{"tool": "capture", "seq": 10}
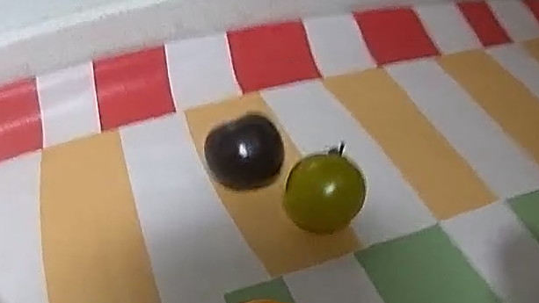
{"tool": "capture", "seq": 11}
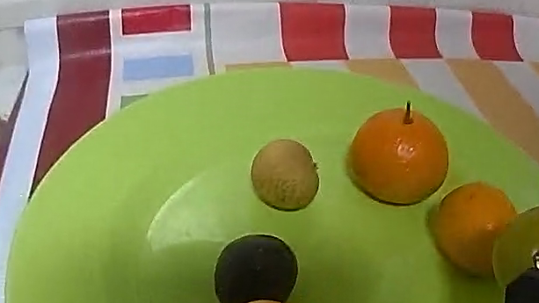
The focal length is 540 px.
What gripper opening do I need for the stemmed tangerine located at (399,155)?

1.6 inches

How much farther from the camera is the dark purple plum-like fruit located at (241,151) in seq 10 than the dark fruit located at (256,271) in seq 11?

1.3 inches

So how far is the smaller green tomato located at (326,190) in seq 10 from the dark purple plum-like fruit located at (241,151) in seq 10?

1.5 inches

